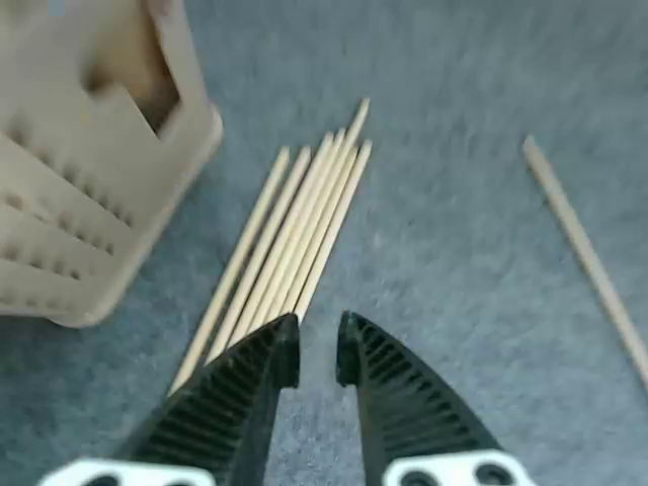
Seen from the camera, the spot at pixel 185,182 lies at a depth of 26 cm.
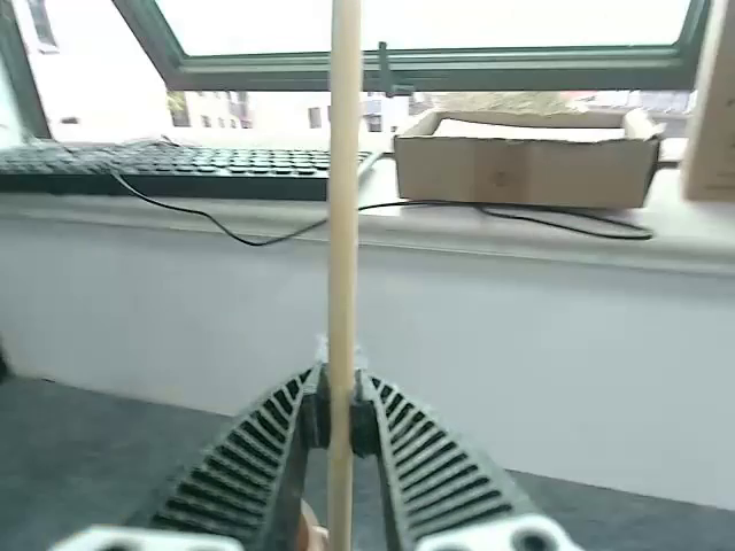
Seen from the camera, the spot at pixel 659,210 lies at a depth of 41 cm.
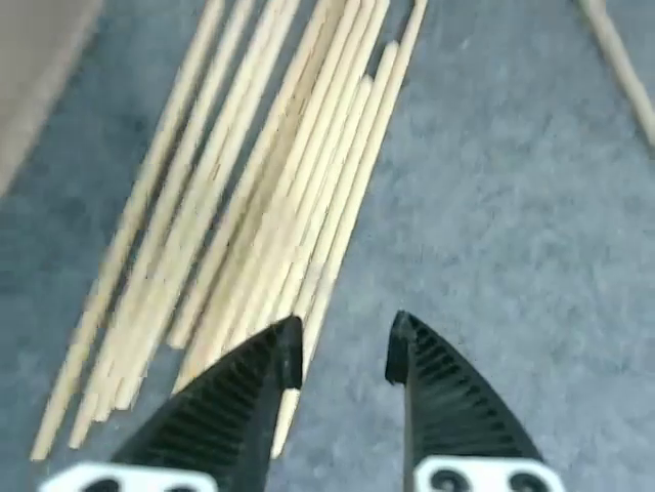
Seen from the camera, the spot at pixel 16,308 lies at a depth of 17 cm.
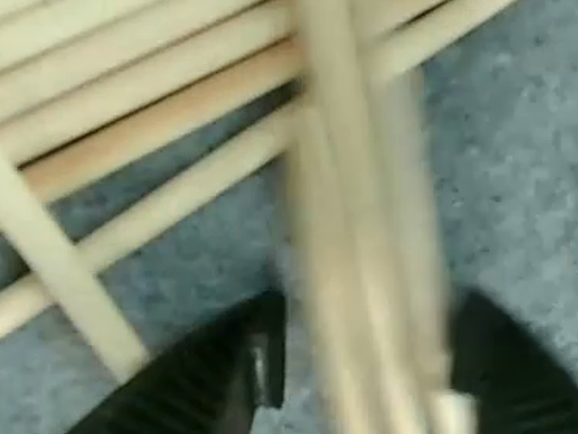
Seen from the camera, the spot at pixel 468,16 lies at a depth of 11 cm.
